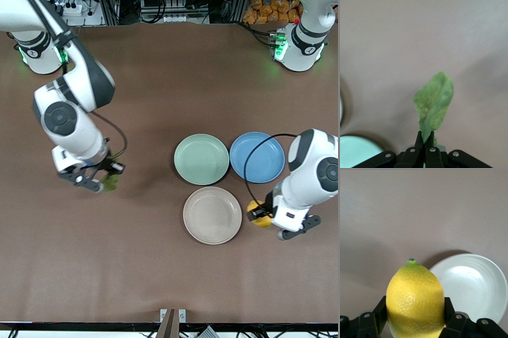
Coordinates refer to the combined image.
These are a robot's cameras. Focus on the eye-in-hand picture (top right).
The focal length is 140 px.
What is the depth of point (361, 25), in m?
0.30
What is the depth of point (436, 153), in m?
0.11
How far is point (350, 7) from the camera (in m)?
0.30
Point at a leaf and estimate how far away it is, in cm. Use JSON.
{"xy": [433, 104], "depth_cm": 15.1}
